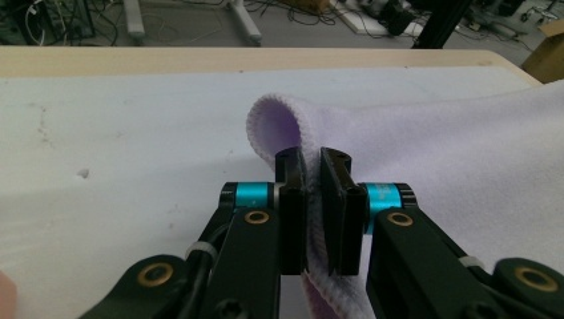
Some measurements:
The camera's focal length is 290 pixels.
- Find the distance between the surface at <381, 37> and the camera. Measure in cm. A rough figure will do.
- About 201 cm
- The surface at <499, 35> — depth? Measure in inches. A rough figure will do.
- About 104 in
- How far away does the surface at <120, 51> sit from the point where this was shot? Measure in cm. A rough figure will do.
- About 26 cm
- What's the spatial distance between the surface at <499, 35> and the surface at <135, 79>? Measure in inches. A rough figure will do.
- About 133 in
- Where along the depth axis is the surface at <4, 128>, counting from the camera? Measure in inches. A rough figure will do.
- About 7 in
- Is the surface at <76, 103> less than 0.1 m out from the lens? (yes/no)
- No
